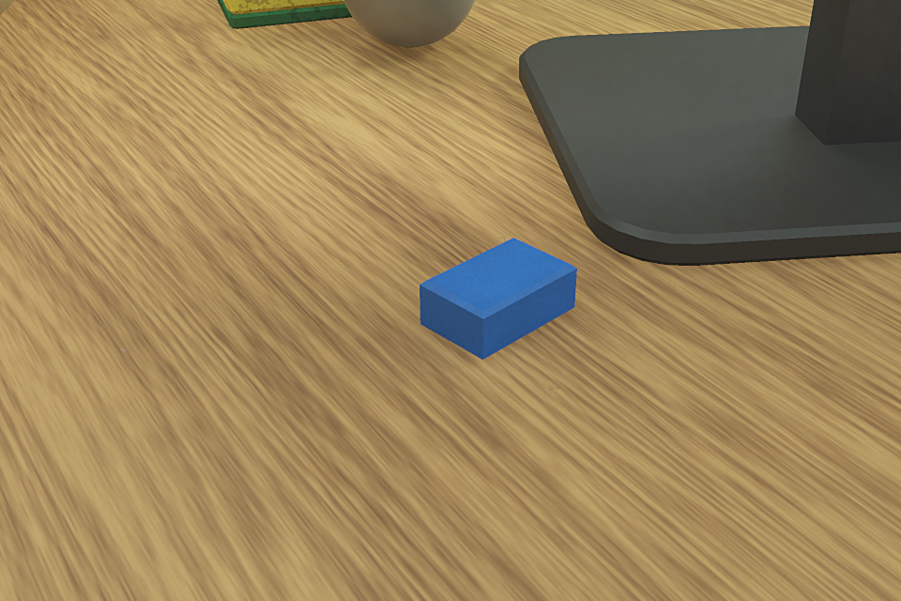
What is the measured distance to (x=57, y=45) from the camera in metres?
0.47

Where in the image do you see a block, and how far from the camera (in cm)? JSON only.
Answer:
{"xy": [497, 297], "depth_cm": 27.6}

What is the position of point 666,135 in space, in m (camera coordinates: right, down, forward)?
(0.070, -0.053, 0.368)

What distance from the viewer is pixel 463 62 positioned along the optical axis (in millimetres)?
455

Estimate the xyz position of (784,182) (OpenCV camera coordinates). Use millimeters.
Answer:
(99, -35, 339)

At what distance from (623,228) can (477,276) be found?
2.15 inches

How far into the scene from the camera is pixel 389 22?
444mm

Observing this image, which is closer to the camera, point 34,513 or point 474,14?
point 34,513

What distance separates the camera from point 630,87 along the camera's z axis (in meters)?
0.40

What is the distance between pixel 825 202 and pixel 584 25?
19.5cm

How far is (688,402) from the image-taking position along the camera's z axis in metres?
0.26

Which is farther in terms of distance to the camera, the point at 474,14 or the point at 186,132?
the point at 474,14

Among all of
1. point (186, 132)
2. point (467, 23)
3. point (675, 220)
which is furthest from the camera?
point (467, 23)

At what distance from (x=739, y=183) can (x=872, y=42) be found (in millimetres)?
61

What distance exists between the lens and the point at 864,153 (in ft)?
1.17

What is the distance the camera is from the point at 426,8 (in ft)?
1.44

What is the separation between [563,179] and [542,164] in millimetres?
13

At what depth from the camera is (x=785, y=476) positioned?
24.2 cm
